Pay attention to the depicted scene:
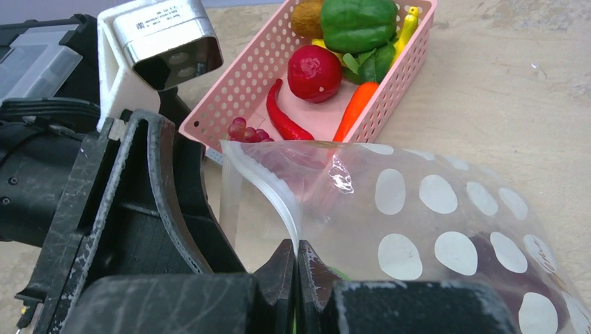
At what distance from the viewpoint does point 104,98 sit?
14.0 cm

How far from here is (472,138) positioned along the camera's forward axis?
344 millimetres

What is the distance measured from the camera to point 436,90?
0.387 m

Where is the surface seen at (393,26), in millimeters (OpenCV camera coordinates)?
(112, -175, 363)

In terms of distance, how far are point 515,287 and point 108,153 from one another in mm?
288

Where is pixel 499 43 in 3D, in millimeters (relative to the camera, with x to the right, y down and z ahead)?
(259, -166, 390)

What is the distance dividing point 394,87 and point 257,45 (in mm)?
201

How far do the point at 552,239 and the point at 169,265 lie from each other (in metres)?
0.326

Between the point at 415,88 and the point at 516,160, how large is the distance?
0.148 meters

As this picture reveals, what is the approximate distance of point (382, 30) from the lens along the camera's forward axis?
1.178ft

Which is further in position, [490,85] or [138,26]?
[490,85]

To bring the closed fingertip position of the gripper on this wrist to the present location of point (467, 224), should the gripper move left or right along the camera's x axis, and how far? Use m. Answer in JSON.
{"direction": "right", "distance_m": 0.144}

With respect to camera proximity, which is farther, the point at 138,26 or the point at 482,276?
the point at 482,276

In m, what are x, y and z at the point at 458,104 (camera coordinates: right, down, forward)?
(0.193, -0.081, 0.369)

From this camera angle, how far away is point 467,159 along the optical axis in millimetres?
334

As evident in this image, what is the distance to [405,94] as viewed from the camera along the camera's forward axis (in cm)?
39.8

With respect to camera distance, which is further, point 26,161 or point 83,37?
point 83,37

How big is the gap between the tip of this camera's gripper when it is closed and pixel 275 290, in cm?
6.7

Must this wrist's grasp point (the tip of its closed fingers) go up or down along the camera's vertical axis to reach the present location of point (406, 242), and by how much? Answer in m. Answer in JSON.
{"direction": "down", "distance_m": 0.022}

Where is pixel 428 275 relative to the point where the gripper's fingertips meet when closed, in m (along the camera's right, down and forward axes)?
(0.099, 0.044, 0.083)

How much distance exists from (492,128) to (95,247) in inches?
15.04

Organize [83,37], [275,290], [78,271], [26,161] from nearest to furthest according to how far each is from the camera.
[275,290], [78,271], [26,161], [83,37]

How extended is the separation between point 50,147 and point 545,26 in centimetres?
52.0

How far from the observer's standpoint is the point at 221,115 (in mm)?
421

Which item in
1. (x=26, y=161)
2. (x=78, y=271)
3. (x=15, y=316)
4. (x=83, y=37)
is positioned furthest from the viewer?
(x=15, y=316)

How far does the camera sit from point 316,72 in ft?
1.248

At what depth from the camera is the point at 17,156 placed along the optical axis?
5.34 inches
